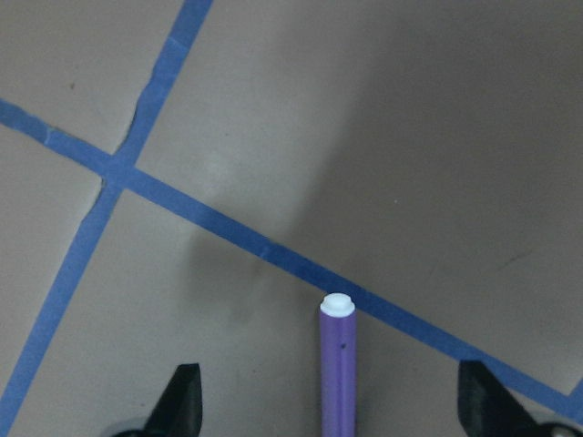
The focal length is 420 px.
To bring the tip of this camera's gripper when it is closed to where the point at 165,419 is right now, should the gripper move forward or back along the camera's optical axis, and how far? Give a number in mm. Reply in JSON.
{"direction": "back", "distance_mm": 49}

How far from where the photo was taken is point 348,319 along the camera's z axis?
0.184 meters

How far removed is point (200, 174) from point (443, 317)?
128 millimetres

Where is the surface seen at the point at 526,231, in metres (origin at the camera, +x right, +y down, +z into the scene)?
(0.104, 0.005, 0.188)

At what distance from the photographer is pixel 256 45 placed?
0.170 metres

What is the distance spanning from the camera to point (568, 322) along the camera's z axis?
0.199 meters

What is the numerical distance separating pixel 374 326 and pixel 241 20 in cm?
14.5

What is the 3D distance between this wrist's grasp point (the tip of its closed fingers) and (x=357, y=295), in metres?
0.044

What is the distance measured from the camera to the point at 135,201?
18.3cm

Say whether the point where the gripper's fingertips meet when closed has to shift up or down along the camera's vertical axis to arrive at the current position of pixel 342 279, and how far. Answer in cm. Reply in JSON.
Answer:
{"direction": "up", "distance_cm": 3.1}

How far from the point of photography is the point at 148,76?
172 millimetres

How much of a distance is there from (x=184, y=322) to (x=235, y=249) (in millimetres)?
43

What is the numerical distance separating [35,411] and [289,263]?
5.71 inches

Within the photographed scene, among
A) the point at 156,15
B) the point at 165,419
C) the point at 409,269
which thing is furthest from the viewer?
the point at 409,269

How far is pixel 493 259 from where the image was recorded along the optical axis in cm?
19.1

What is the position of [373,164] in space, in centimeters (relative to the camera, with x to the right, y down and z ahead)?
(3.4, -2.4, 18.1)

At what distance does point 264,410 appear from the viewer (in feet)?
0.678

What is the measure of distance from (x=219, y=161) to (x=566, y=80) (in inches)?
5.84

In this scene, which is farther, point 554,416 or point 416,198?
point 554,416

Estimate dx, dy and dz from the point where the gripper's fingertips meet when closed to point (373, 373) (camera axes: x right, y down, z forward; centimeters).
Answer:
(2.6, 1.6, 4.3)

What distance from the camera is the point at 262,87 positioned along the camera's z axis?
0.568ft

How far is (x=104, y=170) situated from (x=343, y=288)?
0.117 m

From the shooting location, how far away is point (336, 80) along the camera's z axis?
0.568 ft

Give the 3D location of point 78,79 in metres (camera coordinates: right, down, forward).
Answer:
(-0.088, -0.057, 0.172)

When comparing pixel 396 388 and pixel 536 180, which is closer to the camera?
pixel 536 180

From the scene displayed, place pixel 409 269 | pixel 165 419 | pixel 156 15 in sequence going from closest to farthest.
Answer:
pixel 165 419, pixel 156 15, pixel 409 269

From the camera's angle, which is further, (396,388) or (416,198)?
(396,388)
